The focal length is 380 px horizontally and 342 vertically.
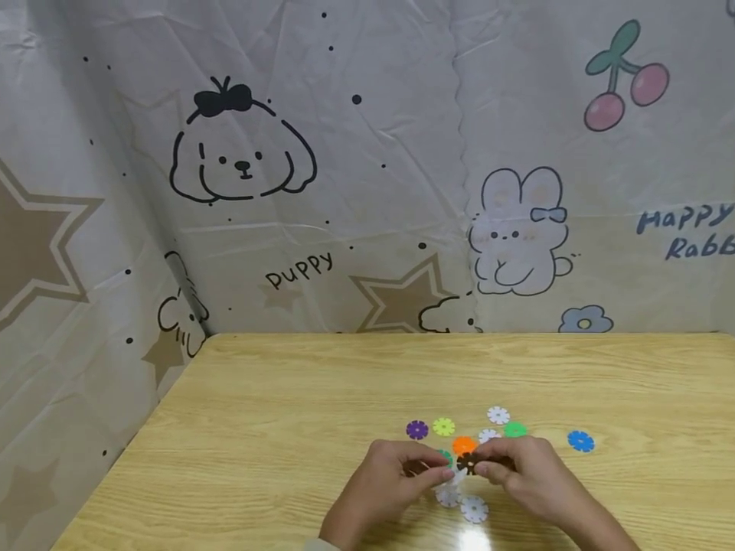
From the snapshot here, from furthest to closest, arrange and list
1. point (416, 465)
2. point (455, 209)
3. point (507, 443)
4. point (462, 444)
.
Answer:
1. point (455, 209)
2. point (462, 444)
3. point (416, 465)
4. point (507, 443)

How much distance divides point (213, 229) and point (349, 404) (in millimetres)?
404

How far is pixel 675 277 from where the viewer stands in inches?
23.66

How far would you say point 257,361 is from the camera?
726mm

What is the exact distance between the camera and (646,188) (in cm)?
53.0

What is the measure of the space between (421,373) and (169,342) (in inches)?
17.64

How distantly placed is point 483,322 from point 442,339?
0.285 ft

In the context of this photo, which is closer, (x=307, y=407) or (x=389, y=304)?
(x=307, y=407)

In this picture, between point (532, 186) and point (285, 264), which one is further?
point (285, 264)

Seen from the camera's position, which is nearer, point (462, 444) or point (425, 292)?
point (462, 444)

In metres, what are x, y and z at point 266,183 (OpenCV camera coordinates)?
(-0.162, -0.164, 0.610)

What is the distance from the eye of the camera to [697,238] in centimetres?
56.7

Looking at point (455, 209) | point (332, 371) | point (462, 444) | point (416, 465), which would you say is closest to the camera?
point (416, 465)

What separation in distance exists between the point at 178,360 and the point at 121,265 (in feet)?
0.767

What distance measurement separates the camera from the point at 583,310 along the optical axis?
26.37 inches

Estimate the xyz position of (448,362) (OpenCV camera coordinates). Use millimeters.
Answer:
(144, 173, 667)

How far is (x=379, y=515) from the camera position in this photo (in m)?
0.385

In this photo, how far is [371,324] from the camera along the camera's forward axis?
74.7 centimetres

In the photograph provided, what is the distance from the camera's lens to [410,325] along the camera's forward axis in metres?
0.731

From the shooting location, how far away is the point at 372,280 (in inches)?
26.64

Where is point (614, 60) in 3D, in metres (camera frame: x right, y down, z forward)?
(0.302, -0.293, 0.451)

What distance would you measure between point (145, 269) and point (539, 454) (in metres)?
0.615

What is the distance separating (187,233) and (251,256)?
11.6 centimetres
